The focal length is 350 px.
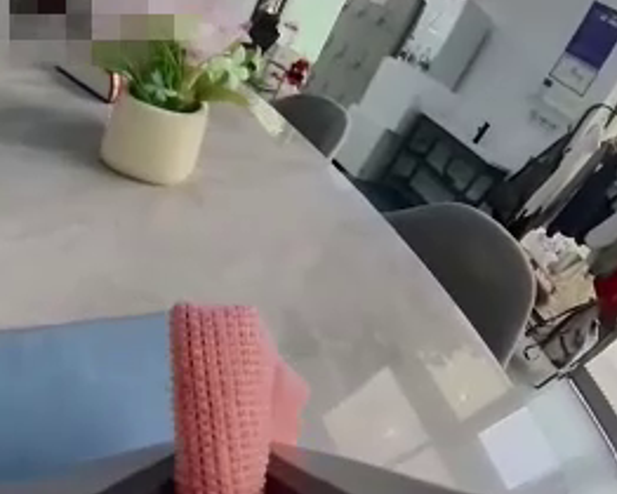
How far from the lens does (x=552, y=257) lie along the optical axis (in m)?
2.629

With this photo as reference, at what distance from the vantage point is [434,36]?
8.989 feet

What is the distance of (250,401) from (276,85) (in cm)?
447.7

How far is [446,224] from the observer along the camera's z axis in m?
0.695

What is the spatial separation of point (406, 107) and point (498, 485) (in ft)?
9.770

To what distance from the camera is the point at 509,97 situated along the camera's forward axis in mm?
2619

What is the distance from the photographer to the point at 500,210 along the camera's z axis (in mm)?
2578

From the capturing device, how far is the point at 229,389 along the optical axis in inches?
2.97

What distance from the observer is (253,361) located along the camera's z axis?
3.24 inches

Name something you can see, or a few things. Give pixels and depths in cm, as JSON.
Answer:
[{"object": "cloth", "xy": [222, 445], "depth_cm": 6.9}]

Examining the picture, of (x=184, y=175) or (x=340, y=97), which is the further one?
(x=340, y=97)

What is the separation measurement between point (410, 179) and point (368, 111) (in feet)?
2.301

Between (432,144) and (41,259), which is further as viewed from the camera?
(432,144)

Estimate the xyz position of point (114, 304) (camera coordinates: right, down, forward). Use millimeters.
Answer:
(-130, 39, 212)

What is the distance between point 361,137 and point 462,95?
944 mm

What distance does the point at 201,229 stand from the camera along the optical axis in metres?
0.324

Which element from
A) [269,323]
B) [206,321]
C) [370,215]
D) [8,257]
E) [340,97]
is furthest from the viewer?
[340,97]

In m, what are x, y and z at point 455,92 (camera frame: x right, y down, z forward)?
(1.303, -1.318, 2.958)
